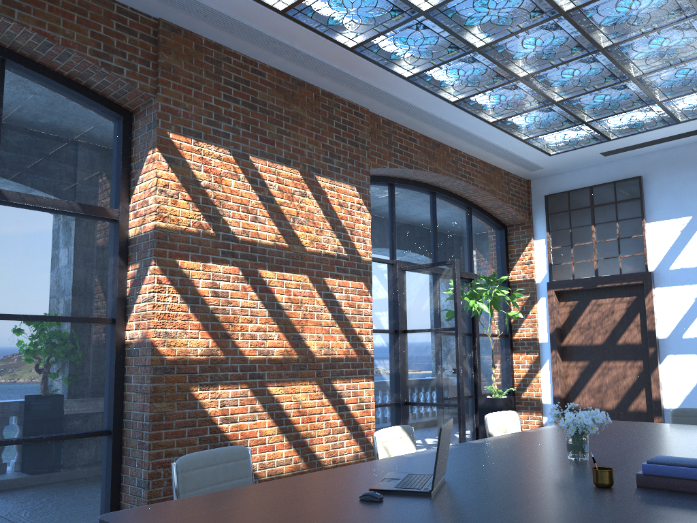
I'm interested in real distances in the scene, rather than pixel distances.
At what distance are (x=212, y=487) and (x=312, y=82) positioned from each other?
13.2 feet

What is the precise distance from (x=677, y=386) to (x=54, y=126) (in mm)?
7322

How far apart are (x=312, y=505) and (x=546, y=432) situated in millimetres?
2756

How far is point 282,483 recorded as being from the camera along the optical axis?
2.79m

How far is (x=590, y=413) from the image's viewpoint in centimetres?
329

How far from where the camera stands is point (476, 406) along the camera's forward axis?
815cm

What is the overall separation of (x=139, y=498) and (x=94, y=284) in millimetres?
1602

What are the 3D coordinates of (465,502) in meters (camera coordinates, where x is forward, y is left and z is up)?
(2.37, -0.46, -0.85)

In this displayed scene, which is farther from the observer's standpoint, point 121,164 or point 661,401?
point 661,401

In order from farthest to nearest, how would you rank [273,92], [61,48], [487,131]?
1. [487,131]
2. [273,92]
3. [61,48]

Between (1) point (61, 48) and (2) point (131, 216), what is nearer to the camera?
(1) point (61, 48)

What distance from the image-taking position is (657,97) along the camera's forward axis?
6218 mm

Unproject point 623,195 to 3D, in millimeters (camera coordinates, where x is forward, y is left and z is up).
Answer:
(8021, -3662, 1194)

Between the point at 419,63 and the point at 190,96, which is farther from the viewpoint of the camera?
the point at 419,63

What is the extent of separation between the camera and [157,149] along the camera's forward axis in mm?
4511

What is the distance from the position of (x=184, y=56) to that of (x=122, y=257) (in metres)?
1.65

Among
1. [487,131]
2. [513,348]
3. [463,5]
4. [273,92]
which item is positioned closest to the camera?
[463,5]

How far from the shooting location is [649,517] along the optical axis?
211cm

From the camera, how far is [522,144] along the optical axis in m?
7.52

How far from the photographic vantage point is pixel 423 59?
17.6 ft

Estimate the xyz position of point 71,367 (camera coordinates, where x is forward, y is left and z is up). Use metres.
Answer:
(4.38, 2.01, -0.59)

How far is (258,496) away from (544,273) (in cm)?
709

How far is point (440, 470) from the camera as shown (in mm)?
2638
